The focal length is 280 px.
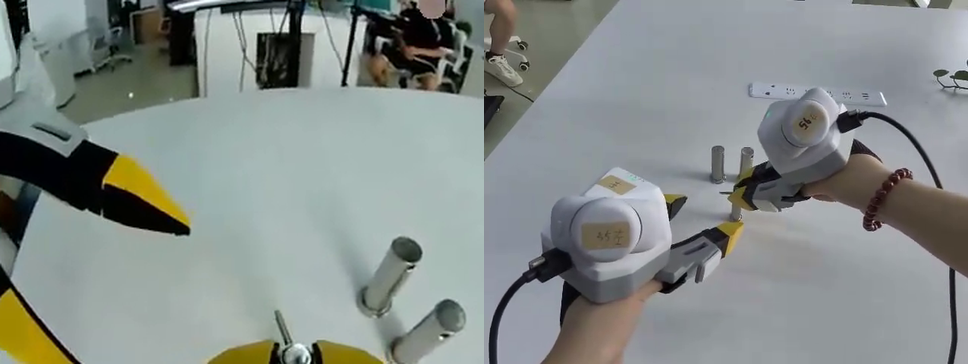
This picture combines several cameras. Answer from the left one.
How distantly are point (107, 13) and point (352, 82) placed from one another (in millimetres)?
3497

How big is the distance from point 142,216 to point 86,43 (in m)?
3.892

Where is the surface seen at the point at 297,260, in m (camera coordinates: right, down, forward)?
(0.042, 0.059, 0.206)

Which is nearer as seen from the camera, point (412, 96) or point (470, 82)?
point (412, 96)

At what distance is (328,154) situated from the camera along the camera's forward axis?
0.314 m

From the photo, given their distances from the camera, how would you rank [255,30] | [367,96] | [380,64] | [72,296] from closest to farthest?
1. [72,296]
2. [367,96]
3. [255,30]
4. [380,64]

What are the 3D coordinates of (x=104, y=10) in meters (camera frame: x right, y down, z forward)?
(-2.008, -2.468, 3.135)

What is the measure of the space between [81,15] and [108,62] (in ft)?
3.132

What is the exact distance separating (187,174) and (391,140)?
0.865ft

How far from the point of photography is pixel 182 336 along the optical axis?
0.163 metres

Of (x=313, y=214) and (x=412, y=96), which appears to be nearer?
(x=313, y=214)

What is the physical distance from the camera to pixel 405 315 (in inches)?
6.27

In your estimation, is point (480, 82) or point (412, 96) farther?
point (480, 82)

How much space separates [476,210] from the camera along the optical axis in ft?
0.762

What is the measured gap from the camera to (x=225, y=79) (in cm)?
189.5

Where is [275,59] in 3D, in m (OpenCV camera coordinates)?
(0.258, -1.044, 2.240)

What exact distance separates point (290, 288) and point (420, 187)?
0.191 metres

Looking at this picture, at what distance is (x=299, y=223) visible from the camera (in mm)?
234

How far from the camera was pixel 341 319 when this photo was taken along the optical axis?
16.4 centimetres

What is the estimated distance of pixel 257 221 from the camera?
9.44 inches

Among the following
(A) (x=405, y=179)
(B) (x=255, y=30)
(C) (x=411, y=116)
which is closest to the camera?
(A) (x=405, y=179)

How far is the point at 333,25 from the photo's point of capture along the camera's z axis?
5.472 ft

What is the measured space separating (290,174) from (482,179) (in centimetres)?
26.2
